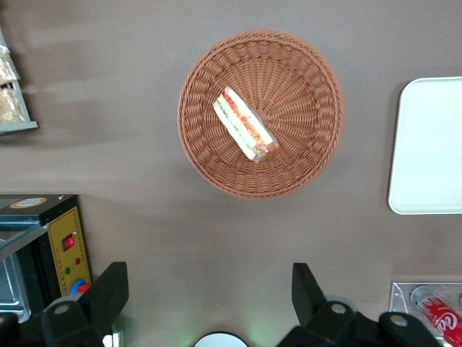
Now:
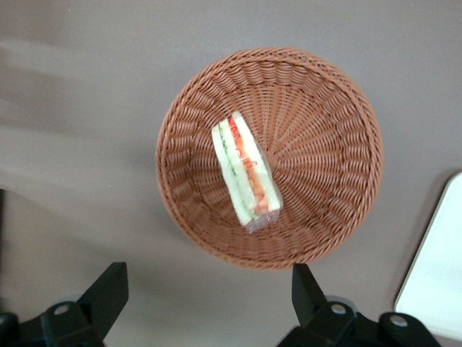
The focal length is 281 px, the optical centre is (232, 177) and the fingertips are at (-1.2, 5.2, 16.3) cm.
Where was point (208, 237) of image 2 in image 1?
[232, 184]
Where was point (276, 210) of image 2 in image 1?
[271, 143]
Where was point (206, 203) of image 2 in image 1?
[223, 162]
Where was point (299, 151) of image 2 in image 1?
[281, 102]
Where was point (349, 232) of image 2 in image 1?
[332, 150]
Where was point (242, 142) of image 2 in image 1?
[236, 106]
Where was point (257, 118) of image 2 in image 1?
[243, 87]
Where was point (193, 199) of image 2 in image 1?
[214, 160]
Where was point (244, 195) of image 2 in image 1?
[246, 140]
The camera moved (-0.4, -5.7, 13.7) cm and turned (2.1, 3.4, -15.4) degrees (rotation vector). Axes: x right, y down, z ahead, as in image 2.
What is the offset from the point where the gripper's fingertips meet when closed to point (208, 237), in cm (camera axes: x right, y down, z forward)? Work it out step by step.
Match in image 1: (232, 184)
Lens distortion: small
With the camera's turn undone = (232, 184) rotated by (-2.1, -3.4, 15.4) degrees = (212, 192)
Shift in y = 192 - 237 = -45 px
Pixels from centre = 192 - 177 = 15 px
Depth = (focal length × move down - pixels from centre × move ahead) / shift = (281 × (-5.7) - 15 × 13.7) / (-45) = (-1601.7 - 205.5) / (-45) = -1807.2 / (-45) = 40.2 cm
Right of the camera = (x - centre x) × depth / focal length = (208 - 232) × 40.2 / 281 = -3.4 cm
Down from the camera = (y - centre y) × depth / focal length = (237 - 177) × 40.2 / 281 = 8.6 cm
Offset = (right, down, depth) - fingertips = (-3.4, 8.6, 40.2) - (-1.2, 5.2, 16.3) = (-2.2, 3.4, 23.9) cm
Between the fingers? no
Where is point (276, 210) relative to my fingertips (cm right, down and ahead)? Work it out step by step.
Match in image 1: (271, 143)
Lens distortion: small
With the camera's turn undone = (271, 143) rotated by (-2.1, -3.4, 15.4) degrees = (260, 163)
Shift in y = 163 - 210 = -47 px
Pixels from centre = 163 - 177 = -14 px
Depth = (focal length × move down - pixels from centre × move ahead) / shift = (281 × (-5.7) - (-14) × 13.7) / (-47) = (-1601.7 - (-191.8)) / (-47) = -1409.9 / (-47) = 30.0 cm
Right of the camera = (x - centre x) × depth / focal length = (276 - 232) × 30.0 / 281 = 4.7 cm
Down from the camera = (y - centre y) × depth / focal length = (210 - 177) × 30.0 / 281 = 3.5 cm
Offset = (right, down, depth) - fingertips = (4.7, 3.5, 30.0) - (-1.2, 5.2, 16.3) = (5.9, -1.7, 13.7) cm
Between the fingers? no
